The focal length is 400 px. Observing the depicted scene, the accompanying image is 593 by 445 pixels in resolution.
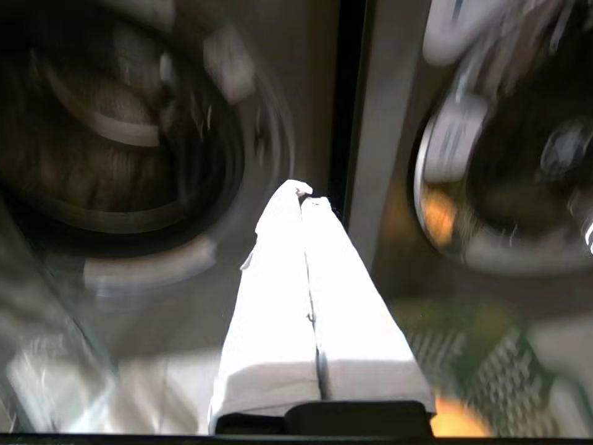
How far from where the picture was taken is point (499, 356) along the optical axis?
701 mm

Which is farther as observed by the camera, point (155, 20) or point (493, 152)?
point (493, 152)

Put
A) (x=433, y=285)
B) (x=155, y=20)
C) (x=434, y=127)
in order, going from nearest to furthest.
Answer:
(x=155, y=20), (x=434, y=127), (x=433, y=285)

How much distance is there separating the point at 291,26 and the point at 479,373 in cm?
68.2

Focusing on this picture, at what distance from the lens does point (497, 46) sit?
41.6cm

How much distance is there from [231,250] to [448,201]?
33.9 cm

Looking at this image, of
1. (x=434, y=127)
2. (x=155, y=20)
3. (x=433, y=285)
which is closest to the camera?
(x=155, y=20)

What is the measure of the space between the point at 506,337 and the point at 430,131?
0.389 meters

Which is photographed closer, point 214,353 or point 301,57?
point 301,57

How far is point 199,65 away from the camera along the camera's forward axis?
40.3 cm

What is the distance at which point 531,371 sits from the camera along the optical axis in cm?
63.4

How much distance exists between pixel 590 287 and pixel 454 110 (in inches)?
23.99

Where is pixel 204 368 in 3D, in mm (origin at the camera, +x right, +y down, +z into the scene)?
(-217, 339, 916)

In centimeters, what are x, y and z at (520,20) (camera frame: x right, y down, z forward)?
(20.9, -19.0, 39.8)

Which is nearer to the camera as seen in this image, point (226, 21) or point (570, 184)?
point (226, 21)

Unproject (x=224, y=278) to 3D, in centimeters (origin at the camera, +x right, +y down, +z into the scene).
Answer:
(-12.8, 9.7, 69.6)

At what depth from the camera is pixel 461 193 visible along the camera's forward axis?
1.920 feet

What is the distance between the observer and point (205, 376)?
0.902 metres

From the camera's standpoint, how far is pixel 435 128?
48.8cm

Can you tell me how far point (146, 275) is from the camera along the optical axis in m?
0.664

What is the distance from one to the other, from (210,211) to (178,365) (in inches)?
19.54

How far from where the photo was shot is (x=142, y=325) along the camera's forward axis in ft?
2.473

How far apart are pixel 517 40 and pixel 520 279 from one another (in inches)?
19.95
